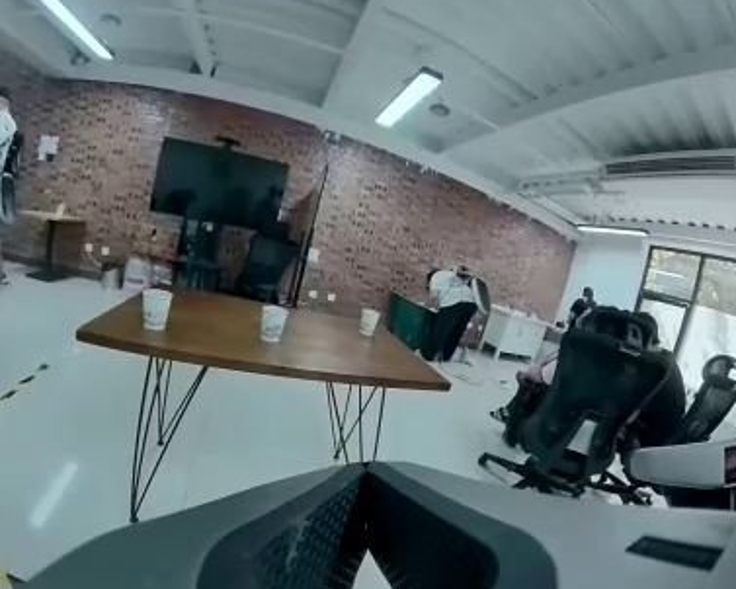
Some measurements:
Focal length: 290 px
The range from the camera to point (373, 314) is 1.16 m.
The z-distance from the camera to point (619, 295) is 4.38 m.
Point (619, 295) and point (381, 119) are 4.99 m apart.
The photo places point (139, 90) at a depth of 2.62 m.
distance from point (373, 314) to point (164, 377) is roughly 1.42 m
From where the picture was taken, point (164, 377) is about 1.58 m away.
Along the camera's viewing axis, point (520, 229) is 4.68 m out.
